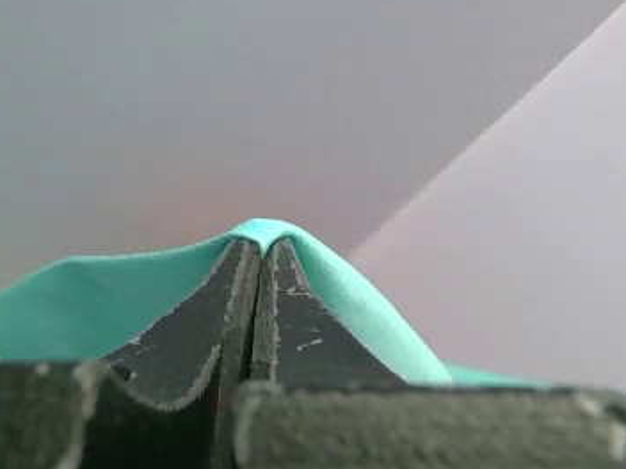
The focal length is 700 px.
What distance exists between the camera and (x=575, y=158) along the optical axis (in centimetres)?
95.2

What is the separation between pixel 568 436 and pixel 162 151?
0.780 meters

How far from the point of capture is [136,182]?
80.2 cm

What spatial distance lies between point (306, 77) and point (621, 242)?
45.5cm

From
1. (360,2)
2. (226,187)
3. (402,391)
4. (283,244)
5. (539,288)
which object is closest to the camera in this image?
(402,391)

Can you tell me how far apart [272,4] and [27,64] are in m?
0.247

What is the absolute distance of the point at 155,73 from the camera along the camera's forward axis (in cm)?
69.7

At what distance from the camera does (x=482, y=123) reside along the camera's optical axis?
102.7 centimetres

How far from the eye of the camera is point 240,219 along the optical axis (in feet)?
3.093

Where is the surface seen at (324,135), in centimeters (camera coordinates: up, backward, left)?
(12.8, -89.1, -1.5)

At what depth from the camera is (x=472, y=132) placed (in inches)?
40.56

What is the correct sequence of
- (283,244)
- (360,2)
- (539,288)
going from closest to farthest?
(283,244), (360,2), (539,288)

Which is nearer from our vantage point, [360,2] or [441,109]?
[360,2]

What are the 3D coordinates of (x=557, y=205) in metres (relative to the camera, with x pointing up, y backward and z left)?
(0.041, -0.957, -0.333)

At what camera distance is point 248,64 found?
2.434ft

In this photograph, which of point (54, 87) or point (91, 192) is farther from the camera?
point (91, 192)

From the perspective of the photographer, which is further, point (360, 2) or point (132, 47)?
point (360, 2)

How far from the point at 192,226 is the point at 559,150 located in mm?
513

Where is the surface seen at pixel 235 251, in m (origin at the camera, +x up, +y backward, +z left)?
(-0.003, -0.130, 0.014)

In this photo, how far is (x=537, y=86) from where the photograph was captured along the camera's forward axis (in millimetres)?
1005

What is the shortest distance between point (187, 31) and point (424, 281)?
1.807 feet

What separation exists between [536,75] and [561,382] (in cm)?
42.3

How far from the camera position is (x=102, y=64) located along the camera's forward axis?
66.0cm
